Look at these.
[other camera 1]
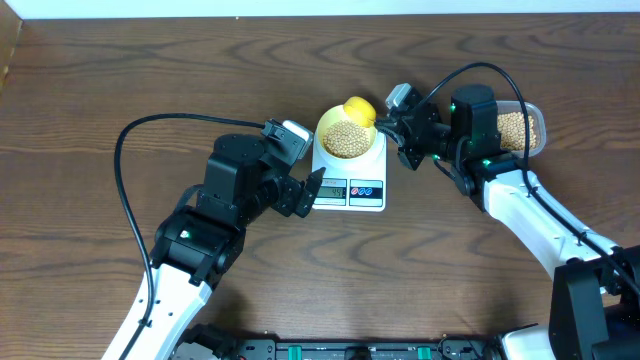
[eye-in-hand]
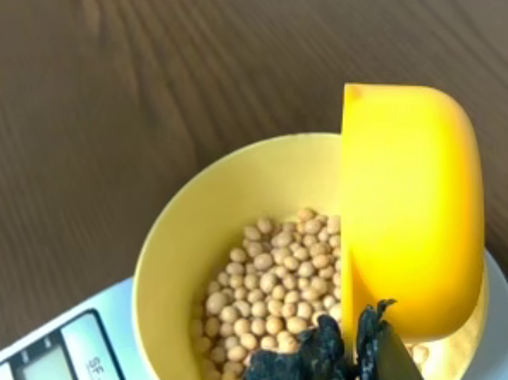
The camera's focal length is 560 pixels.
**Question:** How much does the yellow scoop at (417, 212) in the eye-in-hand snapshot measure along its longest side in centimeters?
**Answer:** It's 5.6 centimeters long.

